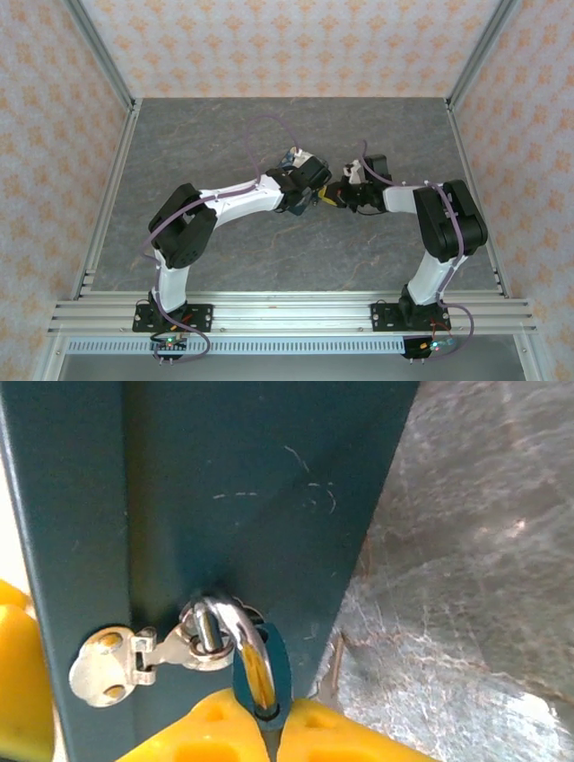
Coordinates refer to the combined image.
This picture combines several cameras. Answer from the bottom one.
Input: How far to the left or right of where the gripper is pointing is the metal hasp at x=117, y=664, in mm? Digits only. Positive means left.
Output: 34
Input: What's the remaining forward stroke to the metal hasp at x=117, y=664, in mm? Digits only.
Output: 5
